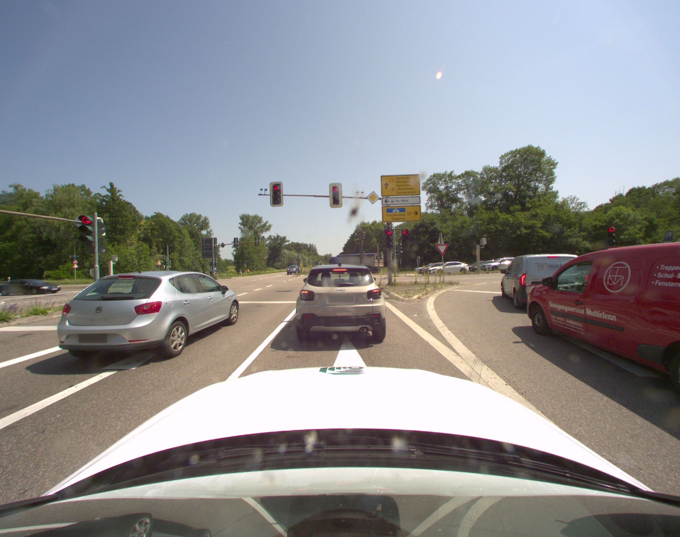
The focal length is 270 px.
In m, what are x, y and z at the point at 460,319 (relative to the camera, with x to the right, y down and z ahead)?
(3.27, 1.36, 7.43)

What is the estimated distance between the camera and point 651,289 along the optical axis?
132 inches

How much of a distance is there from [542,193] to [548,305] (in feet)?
208

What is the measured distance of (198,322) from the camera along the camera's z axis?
5.23m

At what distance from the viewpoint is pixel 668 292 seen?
10.3ft

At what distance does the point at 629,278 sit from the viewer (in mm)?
3678

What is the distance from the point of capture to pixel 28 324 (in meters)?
7.34

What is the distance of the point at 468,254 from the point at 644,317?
5114 centimetres

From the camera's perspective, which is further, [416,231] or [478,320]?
[416,231]

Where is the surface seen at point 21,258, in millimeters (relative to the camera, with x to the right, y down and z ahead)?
(-76230, -2531, 64234)

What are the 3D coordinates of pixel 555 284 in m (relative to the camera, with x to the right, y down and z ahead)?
(4.29, 0.30, 5.45)

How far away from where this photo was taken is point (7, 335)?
6093 mm

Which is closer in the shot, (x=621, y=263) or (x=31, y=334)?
(x=621, y=263)

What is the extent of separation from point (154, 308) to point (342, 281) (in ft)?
14.2

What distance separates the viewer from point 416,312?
8.54 meters

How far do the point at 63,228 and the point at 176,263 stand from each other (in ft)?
79.5

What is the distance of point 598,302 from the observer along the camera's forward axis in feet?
13.5

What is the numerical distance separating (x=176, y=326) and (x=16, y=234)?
87004mm

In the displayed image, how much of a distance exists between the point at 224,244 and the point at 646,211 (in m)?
77.0

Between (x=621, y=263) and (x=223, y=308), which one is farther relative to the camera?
(x=223, y=308)

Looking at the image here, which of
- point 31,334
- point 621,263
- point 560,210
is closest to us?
point 621,263

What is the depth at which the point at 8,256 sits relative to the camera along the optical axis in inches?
2247

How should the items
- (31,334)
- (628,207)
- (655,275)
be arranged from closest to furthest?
1. (655,275)
2. (31,334)
3. (628,207)
